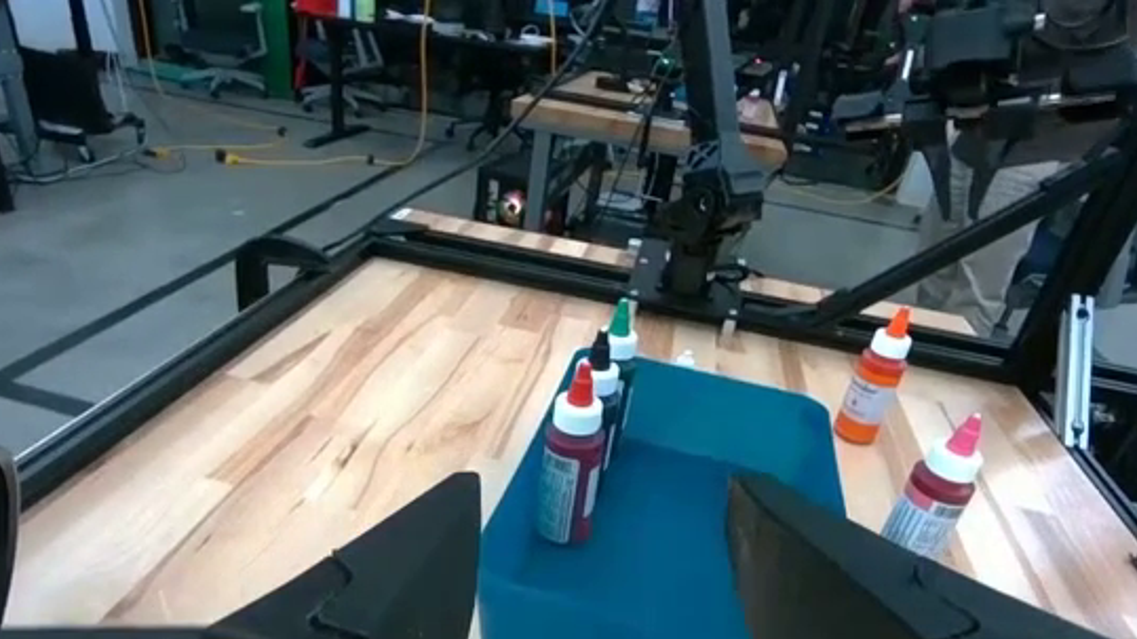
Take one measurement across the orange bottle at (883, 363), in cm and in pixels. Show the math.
Actual size ≈ 12.1 cm
Opposite edges: (851, 442), (906, 307)
Apparent size = √((906 - 851)² + (442 - 307)²) = 146 px
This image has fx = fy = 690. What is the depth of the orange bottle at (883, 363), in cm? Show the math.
Depth = focal length · actual size / apparent size = 690 · 12.1 / 146 = 57.2 cm
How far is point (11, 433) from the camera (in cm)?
170.9
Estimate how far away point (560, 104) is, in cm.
199.6
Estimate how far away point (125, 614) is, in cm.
35.0
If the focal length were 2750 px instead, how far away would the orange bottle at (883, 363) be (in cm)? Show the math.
Depth = focal length · actual size / apparent size = 2750 · 12.1 / 146 = 227.9 cm
